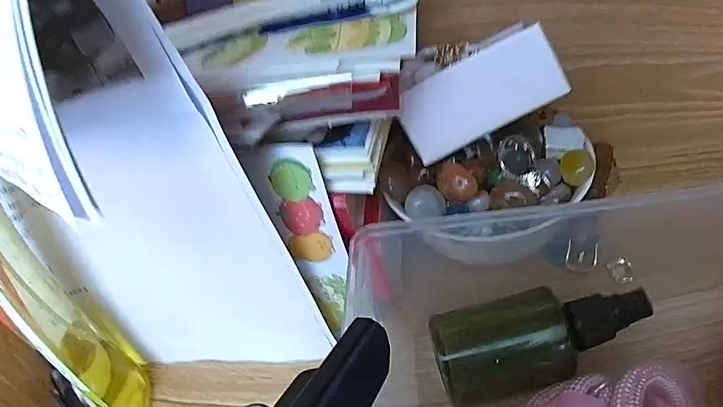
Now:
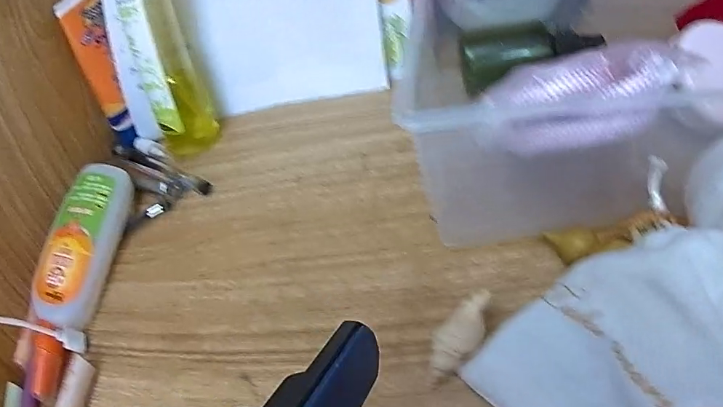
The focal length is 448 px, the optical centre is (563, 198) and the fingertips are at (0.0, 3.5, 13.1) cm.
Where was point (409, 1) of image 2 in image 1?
[347, 257]
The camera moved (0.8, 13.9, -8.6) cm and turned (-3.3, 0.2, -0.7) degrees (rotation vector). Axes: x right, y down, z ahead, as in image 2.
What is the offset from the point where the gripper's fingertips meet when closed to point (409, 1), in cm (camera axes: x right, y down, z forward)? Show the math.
Same point in image 1: (347, 257)
Lens distortion: too large to triangulate
Estimated depth ~ 25.6 cm
Right of the camera ~ -9.9 cm
Down from the camera ~ -12.7 cm
Offset = (right, down, depth) - fingertips = (-9.9, -12.7, 25.6) - (0.0, 3.5, 13.1) = (-9.9, -16.2, 12.5) cm
Between the fingers? no
